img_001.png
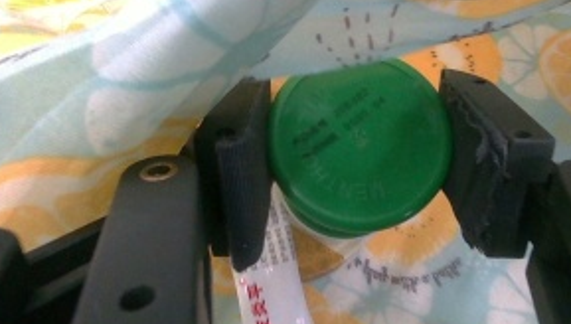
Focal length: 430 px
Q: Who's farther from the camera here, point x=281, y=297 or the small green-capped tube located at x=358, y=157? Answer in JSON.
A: {"result": "point x=281, y=297"}
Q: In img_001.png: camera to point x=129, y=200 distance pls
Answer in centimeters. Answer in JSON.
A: {"result_cm": 6.9}
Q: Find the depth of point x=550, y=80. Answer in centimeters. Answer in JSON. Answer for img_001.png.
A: {"result_cm": 18.4}
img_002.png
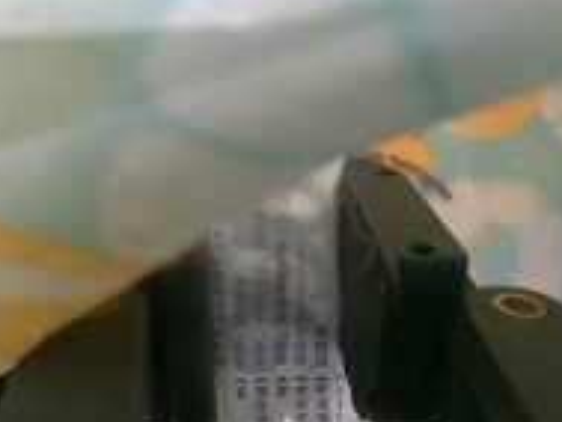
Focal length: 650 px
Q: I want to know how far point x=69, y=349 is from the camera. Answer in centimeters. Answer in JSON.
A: {"result_cm": 7.0}
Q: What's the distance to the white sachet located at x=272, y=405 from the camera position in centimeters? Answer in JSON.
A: {"result_cm": 9.0}
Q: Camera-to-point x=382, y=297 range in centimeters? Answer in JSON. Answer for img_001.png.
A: {"result_cm": 15.9}
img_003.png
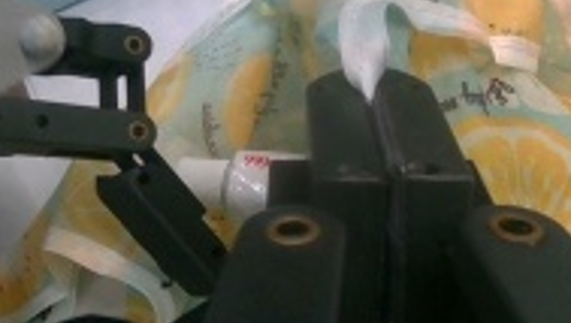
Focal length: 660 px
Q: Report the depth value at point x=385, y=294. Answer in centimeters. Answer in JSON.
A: {"result_cm": 8.4}
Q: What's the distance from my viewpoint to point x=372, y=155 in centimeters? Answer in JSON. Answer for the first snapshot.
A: {"result_cm": 8.3}
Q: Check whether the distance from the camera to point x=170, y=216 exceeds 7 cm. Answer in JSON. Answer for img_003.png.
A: {"result": true}
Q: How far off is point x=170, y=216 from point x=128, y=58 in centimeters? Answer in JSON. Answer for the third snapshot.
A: {"result_cm": 4.0}
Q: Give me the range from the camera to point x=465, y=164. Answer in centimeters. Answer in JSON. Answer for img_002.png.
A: {"result_cm": 19.1}
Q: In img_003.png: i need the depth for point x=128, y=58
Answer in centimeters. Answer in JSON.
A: {"result_cm": 15.9}
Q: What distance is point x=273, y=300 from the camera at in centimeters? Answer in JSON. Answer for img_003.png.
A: {"result_cm": 6.2}
